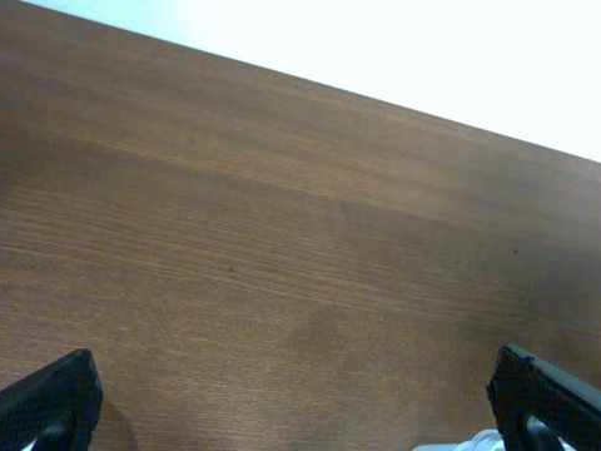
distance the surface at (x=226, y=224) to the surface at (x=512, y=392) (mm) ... 288
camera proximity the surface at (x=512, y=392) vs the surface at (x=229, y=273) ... surface at (x=512, y=392)
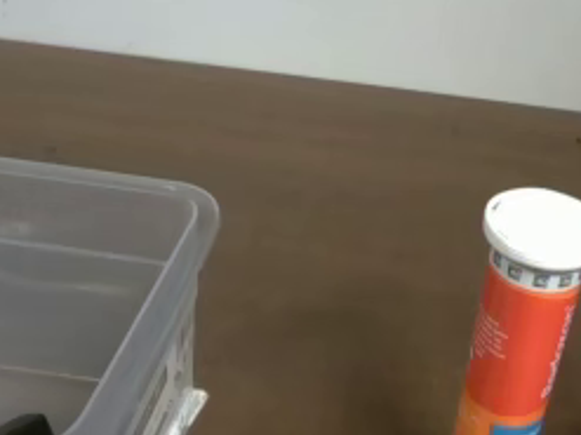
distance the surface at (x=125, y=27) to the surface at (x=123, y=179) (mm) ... 392
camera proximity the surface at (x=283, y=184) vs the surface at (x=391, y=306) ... surface at (x=391, y=306)
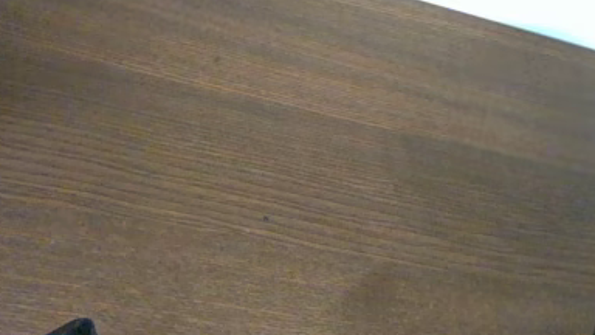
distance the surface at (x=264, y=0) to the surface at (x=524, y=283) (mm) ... 303
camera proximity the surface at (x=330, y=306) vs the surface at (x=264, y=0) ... surface at (x=330, y=306)
